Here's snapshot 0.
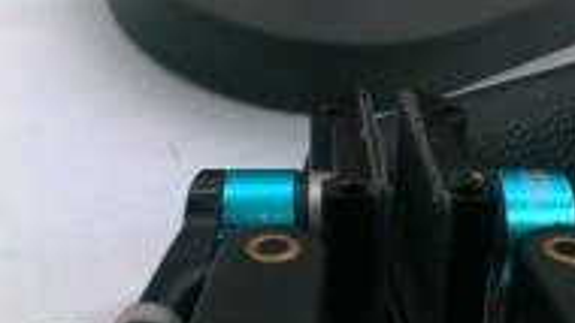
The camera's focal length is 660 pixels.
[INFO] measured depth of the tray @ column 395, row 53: 0.195 metres
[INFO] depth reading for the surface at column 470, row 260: 0.079 metres
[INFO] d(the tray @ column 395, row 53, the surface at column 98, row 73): 0.094 metres
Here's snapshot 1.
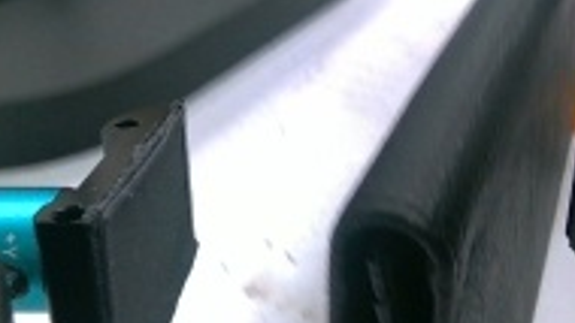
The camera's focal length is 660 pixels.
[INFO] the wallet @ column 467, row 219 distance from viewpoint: 0.082 metres
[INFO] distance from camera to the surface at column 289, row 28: 0.319 metres
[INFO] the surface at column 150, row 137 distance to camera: 0.098 metres
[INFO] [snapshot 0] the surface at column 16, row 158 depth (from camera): 0.182 metres
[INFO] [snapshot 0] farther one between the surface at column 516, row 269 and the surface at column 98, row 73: the surface at column 98, row 73
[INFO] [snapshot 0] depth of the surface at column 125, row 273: 0.162 metres
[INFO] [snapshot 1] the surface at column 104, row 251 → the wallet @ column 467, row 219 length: 0.044 metres
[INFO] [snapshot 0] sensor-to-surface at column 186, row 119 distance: 0.201 metres
